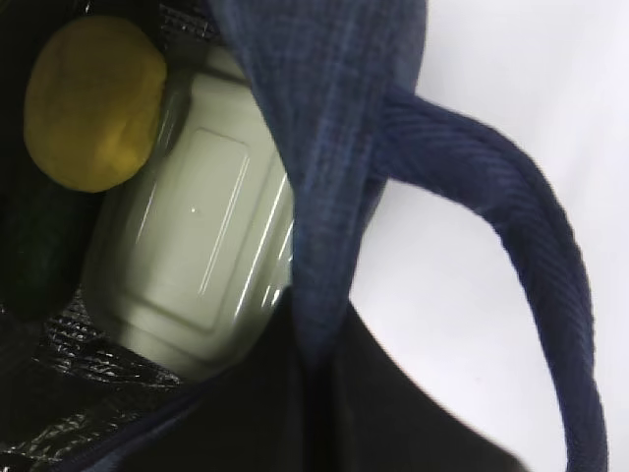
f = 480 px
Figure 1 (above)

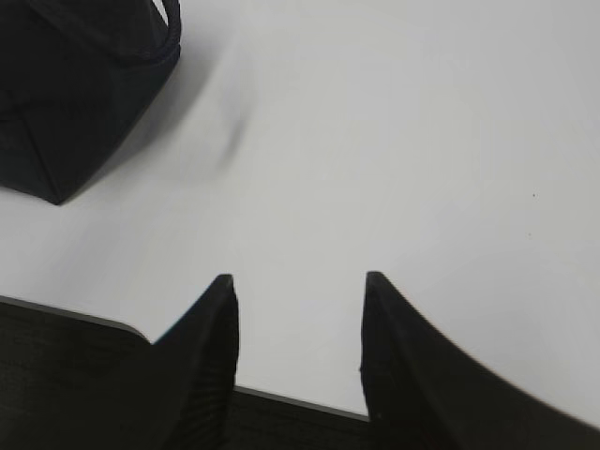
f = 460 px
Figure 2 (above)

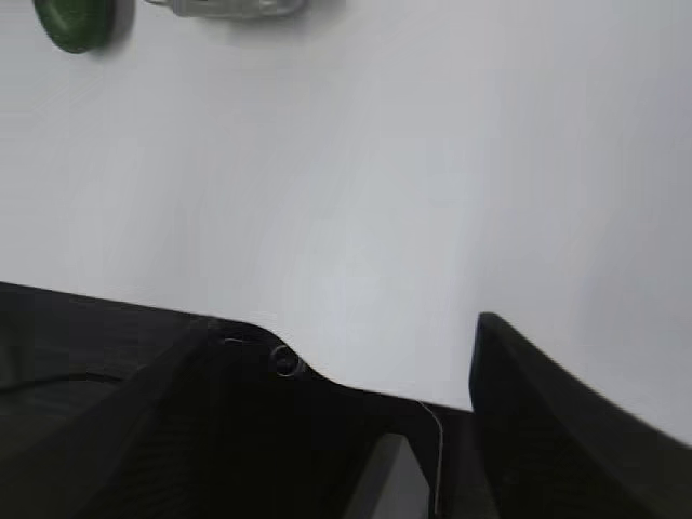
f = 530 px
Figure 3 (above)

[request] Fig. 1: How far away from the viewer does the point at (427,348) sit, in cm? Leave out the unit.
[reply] 30.8
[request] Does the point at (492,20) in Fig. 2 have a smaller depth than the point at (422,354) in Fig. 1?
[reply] no
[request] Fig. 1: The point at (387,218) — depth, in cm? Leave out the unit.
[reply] 29.8
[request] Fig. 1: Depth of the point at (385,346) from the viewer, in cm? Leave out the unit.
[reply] 30.8
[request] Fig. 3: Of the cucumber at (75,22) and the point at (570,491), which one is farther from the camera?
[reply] cucumber at (75,22)
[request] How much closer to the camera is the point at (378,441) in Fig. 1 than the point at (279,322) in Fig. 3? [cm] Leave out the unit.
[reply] 24.6
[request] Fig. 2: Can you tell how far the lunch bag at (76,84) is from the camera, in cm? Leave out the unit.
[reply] 37.9
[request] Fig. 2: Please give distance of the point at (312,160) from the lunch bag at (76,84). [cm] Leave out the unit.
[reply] 21.3
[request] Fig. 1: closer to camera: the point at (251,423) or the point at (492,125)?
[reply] point at (251,423)
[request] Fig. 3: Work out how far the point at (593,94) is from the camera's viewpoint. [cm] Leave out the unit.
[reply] 27.5
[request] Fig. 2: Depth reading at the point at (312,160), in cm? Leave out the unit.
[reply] 44.5
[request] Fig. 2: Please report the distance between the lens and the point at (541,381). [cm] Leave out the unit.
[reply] 33.1
